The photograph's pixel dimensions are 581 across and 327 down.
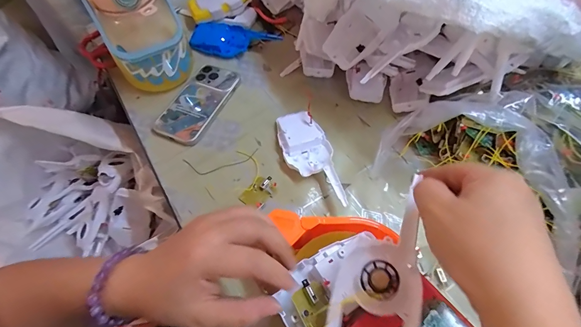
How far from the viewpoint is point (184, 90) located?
1.576ft

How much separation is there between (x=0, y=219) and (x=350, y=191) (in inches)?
23.36

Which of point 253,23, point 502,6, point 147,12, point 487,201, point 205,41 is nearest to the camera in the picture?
point 487,201

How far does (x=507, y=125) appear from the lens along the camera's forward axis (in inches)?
11.24

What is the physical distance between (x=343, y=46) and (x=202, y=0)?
0.961 feet

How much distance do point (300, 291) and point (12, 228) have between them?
58.5 centimetres

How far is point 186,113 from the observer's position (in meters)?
0.527

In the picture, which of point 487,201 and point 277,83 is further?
point 277,83

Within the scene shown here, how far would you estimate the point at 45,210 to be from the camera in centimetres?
54.3

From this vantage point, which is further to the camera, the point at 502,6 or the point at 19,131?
the point at 19,131

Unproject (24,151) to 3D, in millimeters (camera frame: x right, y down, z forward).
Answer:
(-483, -22, 545)

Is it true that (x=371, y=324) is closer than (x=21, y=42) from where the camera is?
Yes

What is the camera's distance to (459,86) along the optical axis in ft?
1.249

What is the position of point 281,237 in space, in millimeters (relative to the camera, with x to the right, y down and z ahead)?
(-7, 56, 226)

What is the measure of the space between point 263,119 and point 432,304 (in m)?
0.319

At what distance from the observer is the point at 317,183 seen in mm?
394

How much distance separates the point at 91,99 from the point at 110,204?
0.434 metres

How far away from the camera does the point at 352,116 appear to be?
45.0cm

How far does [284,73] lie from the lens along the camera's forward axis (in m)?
0.495

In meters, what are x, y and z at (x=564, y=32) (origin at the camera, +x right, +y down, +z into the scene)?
(0.259, -0.124, 0.283)

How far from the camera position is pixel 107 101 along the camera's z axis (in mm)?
804

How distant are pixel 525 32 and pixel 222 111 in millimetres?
373

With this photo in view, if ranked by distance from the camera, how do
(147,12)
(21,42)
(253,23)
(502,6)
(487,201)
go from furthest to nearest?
(21,42), (253,23), (147,12), (502,6), (487,201)
